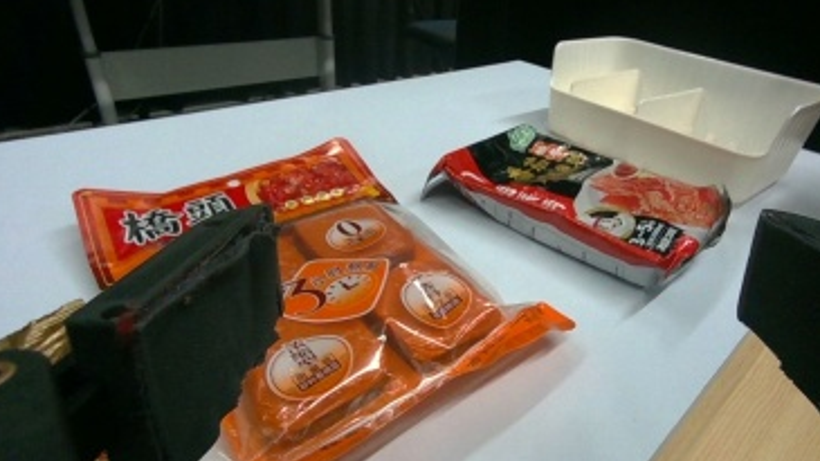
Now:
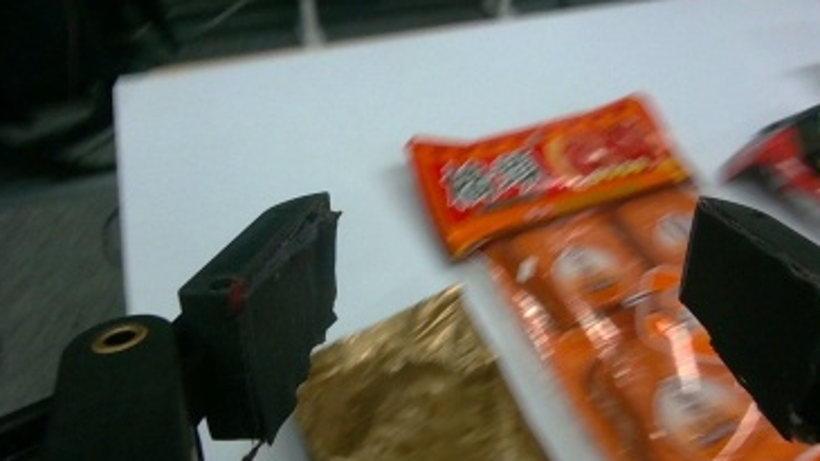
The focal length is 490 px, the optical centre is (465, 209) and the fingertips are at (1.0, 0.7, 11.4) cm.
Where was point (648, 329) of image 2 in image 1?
[287, 309]
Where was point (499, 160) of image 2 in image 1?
[191, 203]
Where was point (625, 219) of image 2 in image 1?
[303, 228]
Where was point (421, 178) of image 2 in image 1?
[86, 224]
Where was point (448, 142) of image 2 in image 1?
[129, 194]
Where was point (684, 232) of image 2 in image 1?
[359, 228]
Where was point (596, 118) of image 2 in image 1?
[299, 160]
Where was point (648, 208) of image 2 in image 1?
[329, 216]
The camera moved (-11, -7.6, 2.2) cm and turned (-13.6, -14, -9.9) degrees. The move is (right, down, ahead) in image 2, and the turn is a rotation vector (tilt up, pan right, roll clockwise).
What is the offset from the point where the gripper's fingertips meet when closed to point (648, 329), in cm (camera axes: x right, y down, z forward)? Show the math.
In image 1: (287, 309)
Lens distortion: small
Corrected for the turn = (287, 309) rotated by (13.6, 14, 9.9) degrees = (412, 169)
Disparity in x = 412 - 648 = -236 px
Pixels from centre = 412 - 465 = -53 px
Depth = (focal length * move right - pixels from centre * move ahead) / disparity = (490 * (-11) - (-53) * 2.2) / (-236) = (-5390 - (-116.6)) / (-236) = -5273.4 / (-236) = 22.3 cm
Right of the camera = (x - centre x) * depth / focal length = (648 - 465) * 22.3 / 490 = 8.3 cm
Down from the camera = (y - centre y) * depth / focal length = (329 - 209) * 22.3 / 490 = 5.5 cm
From the fingertips = (right, down, depth) - fingertips = (8.3, 5.5, 22.3) - (1.0, 0.7, 11.4) = (7.3, 4.8, 10.9) cm
Is that point where the fingertips would close? no
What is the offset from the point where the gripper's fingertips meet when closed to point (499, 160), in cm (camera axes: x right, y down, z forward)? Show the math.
In image 1: (191, 203)
Lens distortion: small
Corrected for the turn = (191, 203) rotated by (13.6, 14, 9.9) degrees = (339, 55)
Disparity in x = 339 - 499 = -160 px
Pixels from centre = 339 - 465 = -126 px
Depth = (focal length * move right - pixels from centre * move ahead) / disparity = (490 * (-11) - (-126) * 2.2) / (-160) = (-5390 - (-277.2)) / (-160) = -5112.8 / (-160) = 32.0 cm
Right of the camera = (x - centre x) * depth / focal length = (499 - 465) * 32.0 / 490 = 2.2 cm
Down from the camera = (y - centre y) * depth / focal length = (160 - 209) * 32.0 / 490 = -3.2 cm
From the fingertips = (right, down, depth) - fingertips = (2.2, -3.2, 32.0) - (1.0, 0.7, 11.4) = (1.2, -3.9, 20.6) cm
Is that point where the fingertips would close? no
